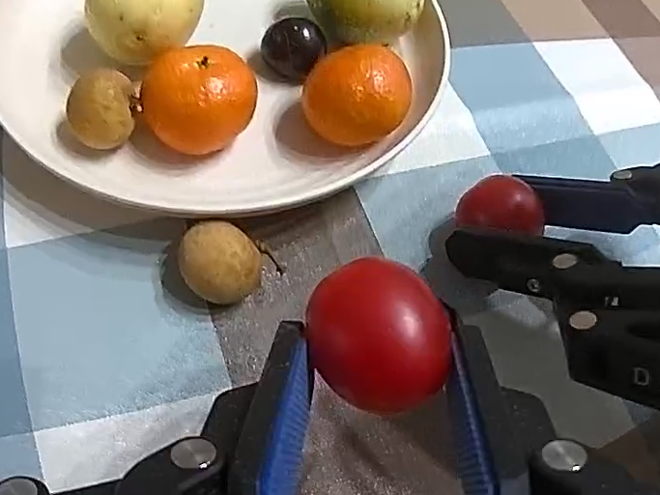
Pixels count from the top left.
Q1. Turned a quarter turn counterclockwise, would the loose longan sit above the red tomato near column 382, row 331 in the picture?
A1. no

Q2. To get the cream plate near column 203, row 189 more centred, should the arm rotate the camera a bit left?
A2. yes

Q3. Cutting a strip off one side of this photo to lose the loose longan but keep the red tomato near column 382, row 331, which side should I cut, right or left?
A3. left

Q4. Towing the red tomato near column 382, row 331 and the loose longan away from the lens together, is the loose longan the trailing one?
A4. no

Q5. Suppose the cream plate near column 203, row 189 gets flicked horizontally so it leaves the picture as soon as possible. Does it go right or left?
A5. left

